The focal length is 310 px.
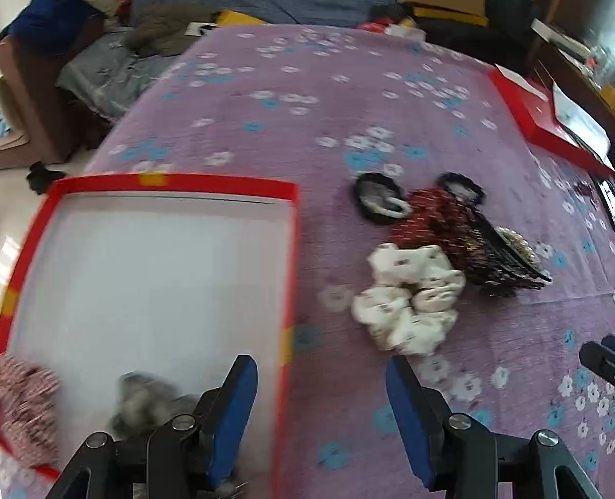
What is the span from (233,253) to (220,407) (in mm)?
175

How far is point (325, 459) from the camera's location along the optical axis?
0.176 metres

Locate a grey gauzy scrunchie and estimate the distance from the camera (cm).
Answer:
[149,397], 14.3 cm

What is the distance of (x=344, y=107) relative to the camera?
0.373m

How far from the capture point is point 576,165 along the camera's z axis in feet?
1.266

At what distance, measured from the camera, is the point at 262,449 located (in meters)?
0.174

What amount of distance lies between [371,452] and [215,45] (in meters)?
0.638

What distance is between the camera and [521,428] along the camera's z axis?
0.183 metres

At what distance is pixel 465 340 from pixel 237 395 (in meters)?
0.208

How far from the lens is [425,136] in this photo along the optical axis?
0.356 m

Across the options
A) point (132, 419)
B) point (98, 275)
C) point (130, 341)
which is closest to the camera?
point (132, 419)

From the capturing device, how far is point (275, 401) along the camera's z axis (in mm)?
191

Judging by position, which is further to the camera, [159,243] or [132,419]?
[159,243]

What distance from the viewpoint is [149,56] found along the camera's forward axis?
46.32 inches

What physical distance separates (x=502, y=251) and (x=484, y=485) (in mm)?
227

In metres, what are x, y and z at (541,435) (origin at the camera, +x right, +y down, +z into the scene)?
(0.067, 0.051, 0.056)

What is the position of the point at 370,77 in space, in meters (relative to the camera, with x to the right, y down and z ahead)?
(0.094, -0.272, 0.424)

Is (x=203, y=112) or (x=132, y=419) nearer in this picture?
(x=132, y=419)
